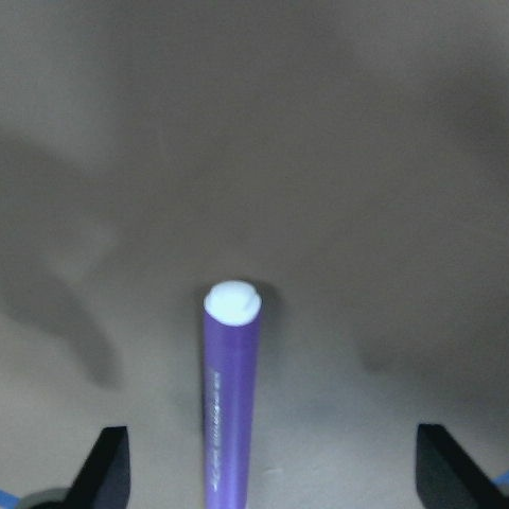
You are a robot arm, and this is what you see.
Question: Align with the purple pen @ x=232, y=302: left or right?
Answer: left

